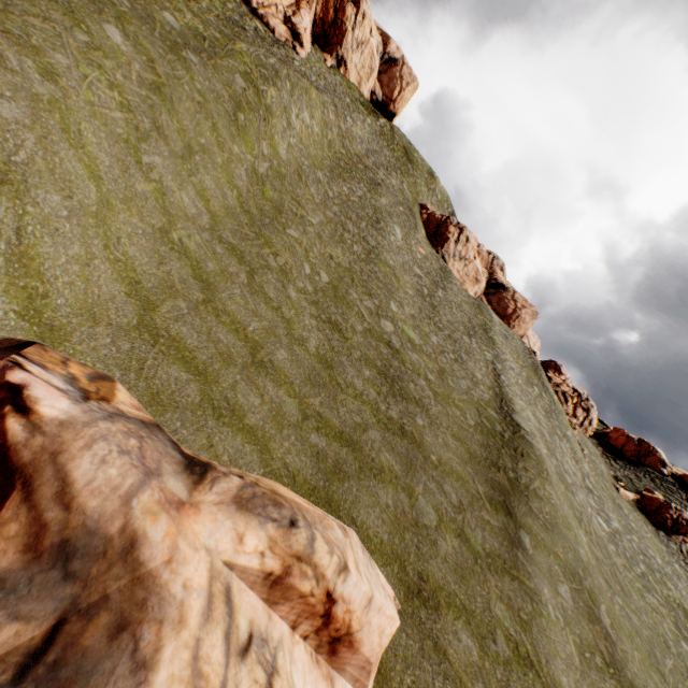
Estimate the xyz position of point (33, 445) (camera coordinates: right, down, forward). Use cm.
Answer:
(-438, 143, 486)

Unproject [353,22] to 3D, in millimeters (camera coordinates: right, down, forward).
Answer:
(1453, -51184, 54688)

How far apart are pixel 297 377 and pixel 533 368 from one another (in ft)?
124

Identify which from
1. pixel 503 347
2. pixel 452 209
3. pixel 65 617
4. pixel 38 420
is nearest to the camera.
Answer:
pixel 65 617

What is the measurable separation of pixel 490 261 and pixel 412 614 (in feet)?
240

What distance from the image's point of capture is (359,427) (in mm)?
15648

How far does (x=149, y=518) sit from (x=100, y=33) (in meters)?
19.0

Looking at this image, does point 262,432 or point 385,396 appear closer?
point 262,432

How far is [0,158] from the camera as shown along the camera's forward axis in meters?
8.34

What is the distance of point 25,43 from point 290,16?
53.5 meters

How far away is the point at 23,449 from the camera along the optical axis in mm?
4746

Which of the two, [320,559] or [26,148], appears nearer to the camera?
[320,559]

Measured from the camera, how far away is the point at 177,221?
47.4 ft

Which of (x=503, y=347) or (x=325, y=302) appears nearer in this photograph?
(x=325, y=302)

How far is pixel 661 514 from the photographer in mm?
39062

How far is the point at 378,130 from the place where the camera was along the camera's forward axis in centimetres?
5756

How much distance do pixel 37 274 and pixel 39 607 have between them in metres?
7.53

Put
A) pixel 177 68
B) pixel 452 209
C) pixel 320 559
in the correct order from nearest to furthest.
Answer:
pixel 320 559 < pixel 177 68 < pixel 452 209

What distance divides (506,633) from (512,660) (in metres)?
0.76

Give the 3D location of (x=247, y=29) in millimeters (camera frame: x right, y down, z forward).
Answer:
(-12096, -39533, 43250)

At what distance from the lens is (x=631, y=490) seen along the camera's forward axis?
42.6 meters

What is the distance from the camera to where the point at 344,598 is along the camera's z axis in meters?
7.87

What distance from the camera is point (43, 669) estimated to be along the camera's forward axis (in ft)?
13.1
